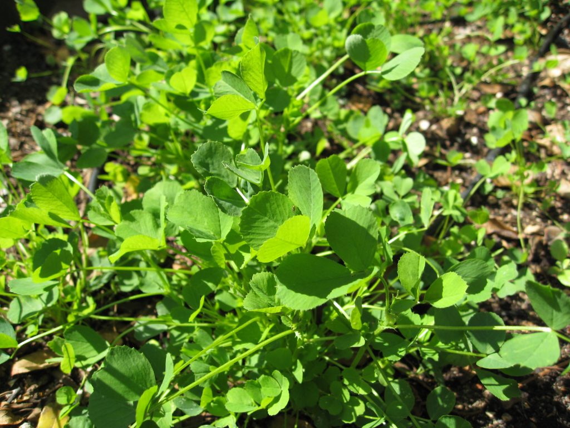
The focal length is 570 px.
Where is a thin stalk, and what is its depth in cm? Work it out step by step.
Location: (83, 317)
Edge pixels: (10, 355), (162, 291)
Size in pixels = √((162 - 10)² + (355 - 291)²) = 165 px
True size ≈ 5.2 cm
Distance from the camera = focal length · true size / size in pixels = 570 · 5.2 / 165 = 18.0 cm
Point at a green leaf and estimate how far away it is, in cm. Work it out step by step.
Location: (310, 281)
Edge pixels: (278, 285), (354, 277)
Size in pixels = √((354 - 278)² + (285 - 277)²) = 76 px
True size ≈ 1.9 cm
Distance from the camera = focal length · true size / size in pixels = 570 · 1.9 / 76 = 14.2 cm
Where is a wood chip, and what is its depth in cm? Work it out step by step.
Location: (33, 362)
Edge pixels: (10, 372), (55, 355)
Size in pixels = √((55 - 10)² + (372 - 355)²) = 48 px
True size ≈ 1.7 cm
Distance from the camera = focal length · true size / size in pixels = 570 · 1.7 / 48 = 20.2 cm
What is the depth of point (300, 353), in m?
0.175
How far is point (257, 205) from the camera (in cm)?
14.1
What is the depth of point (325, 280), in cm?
14.3
